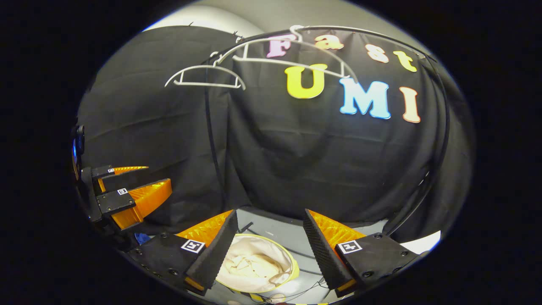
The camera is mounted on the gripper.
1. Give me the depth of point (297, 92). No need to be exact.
77 centimeters.
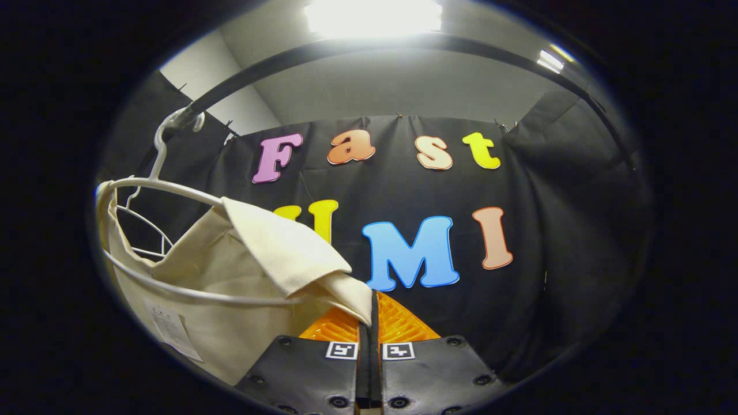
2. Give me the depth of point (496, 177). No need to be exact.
70 centimeters.
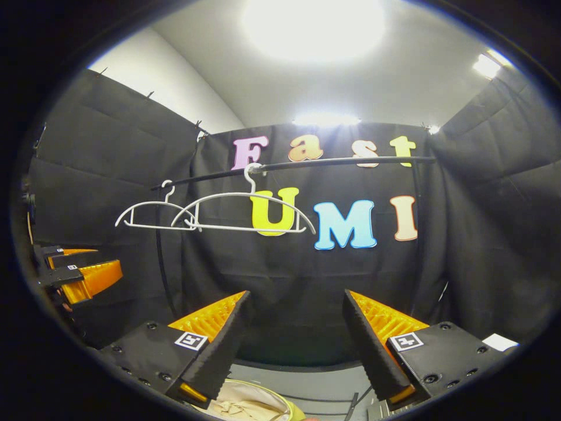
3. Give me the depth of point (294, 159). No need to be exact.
113 centimeters.
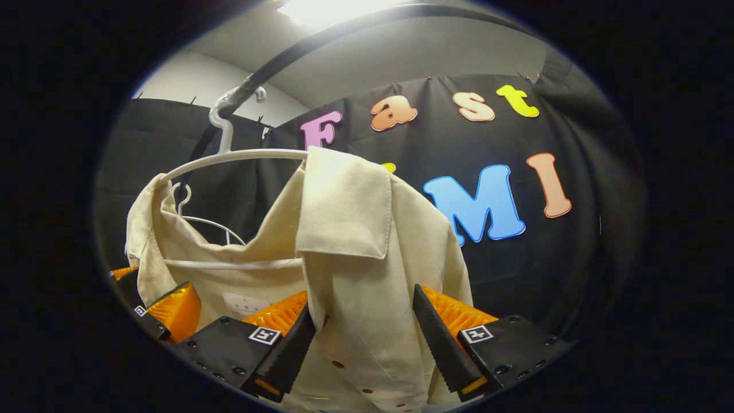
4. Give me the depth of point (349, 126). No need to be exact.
81 centimeters.
